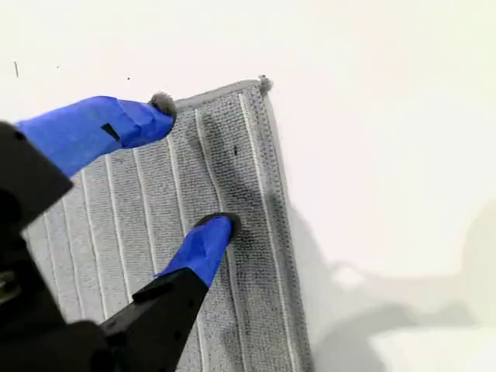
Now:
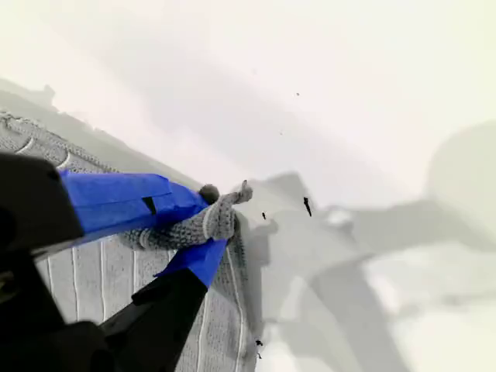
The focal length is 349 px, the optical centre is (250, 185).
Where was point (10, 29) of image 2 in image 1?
out of view
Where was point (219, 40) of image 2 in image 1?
out of view
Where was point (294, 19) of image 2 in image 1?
out of view
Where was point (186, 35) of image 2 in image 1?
out of view
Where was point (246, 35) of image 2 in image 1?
out of view
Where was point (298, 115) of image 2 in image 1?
out of view
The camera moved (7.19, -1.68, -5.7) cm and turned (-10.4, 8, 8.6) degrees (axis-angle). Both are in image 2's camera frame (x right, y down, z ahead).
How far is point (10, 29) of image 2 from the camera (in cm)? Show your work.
Match in image 1: out of view, so can't triangulate
Depth by eye ≈ 17.8 cm
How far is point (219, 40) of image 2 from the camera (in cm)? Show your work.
Match in image 1: out of view, so can't triangulate
Depth by eye ≈ 14.1 cm
